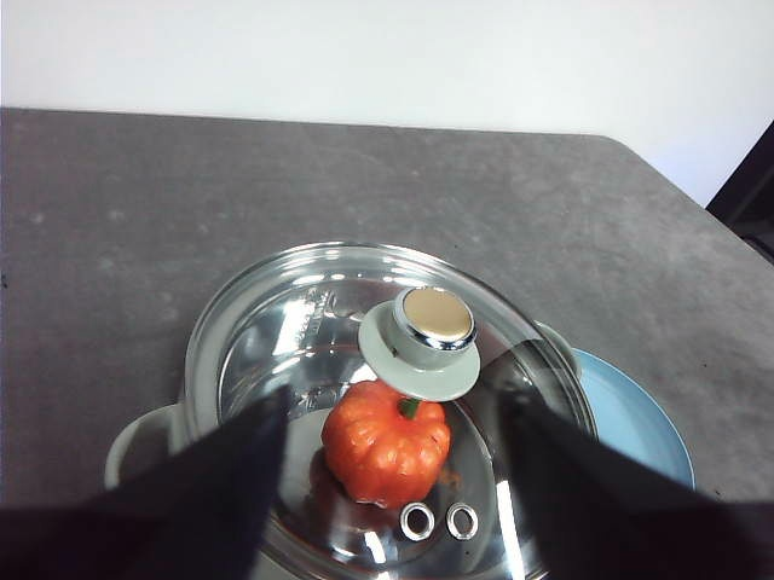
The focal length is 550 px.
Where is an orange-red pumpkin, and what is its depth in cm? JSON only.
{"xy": [385, 441], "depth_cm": 32.2}
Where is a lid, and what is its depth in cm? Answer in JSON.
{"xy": [301, 326], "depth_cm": 37.3}
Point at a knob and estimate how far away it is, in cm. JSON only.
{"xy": [426, 336], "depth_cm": 27.2}
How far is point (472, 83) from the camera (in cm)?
88.0
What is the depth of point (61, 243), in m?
0.500
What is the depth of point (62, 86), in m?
0.632
